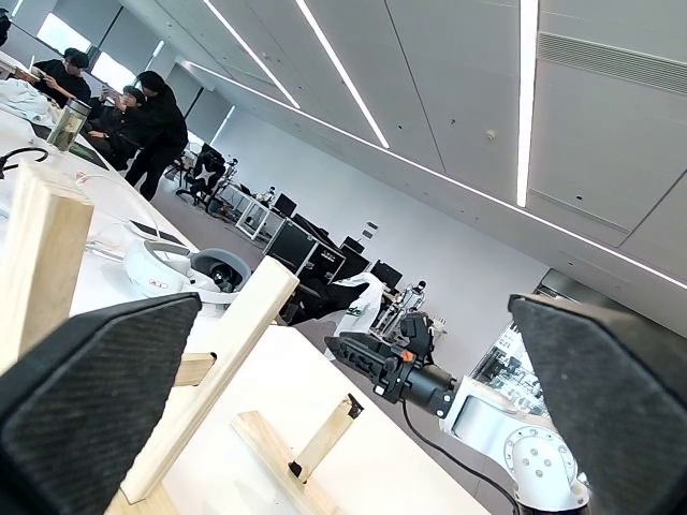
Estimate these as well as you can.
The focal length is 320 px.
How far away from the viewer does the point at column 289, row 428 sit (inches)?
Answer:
19.7
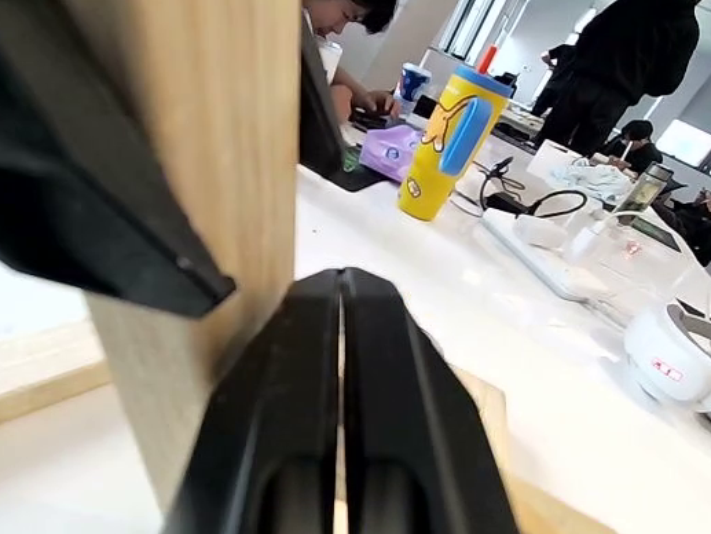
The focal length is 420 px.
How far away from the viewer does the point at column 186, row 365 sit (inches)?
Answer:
3.0
